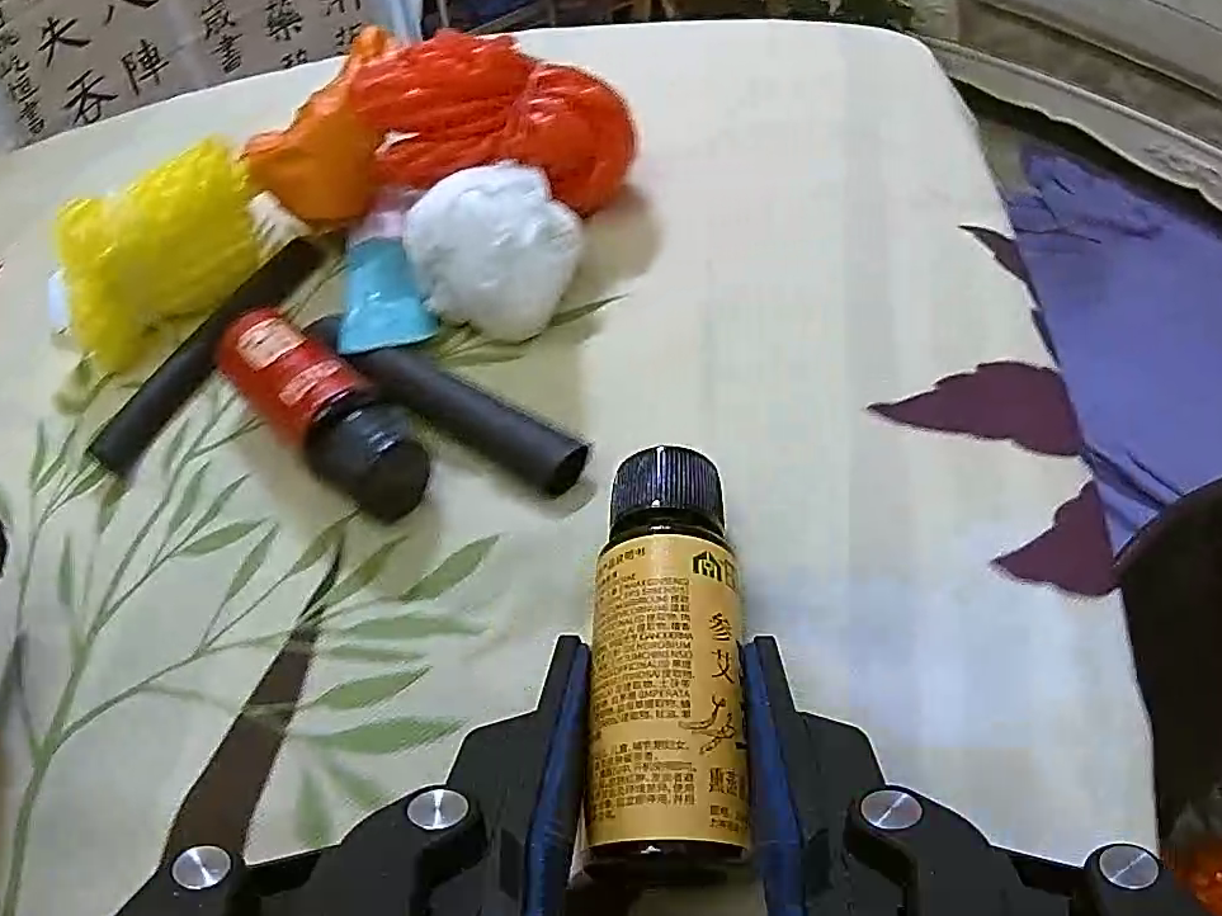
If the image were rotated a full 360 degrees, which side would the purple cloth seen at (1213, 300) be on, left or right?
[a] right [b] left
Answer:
a
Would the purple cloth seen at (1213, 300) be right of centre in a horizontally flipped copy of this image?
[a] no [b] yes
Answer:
a
